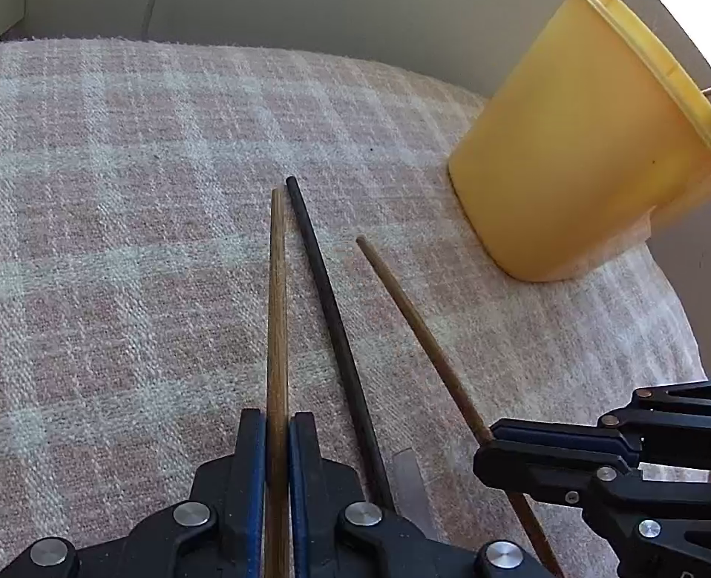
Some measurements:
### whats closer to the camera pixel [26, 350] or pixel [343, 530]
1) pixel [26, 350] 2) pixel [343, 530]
2) pixel [343, 530]

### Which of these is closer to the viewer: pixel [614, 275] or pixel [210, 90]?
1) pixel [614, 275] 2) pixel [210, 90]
2) pixel [210, 90]

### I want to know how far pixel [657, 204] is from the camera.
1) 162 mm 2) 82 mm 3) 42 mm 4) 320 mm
1) 162 mm

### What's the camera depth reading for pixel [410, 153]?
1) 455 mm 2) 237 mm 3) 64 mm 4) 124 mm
2) 237 mm

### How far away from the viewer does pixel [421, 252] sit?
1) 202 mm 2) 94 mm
1) 202 mm

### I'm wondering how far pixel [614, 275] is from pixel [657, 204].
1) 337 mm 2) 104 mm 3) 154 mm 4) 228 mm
3) 154 mm

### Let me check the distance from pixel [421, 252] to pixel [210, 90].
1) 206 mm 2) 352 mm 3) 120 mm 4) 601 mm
3) 120 mm

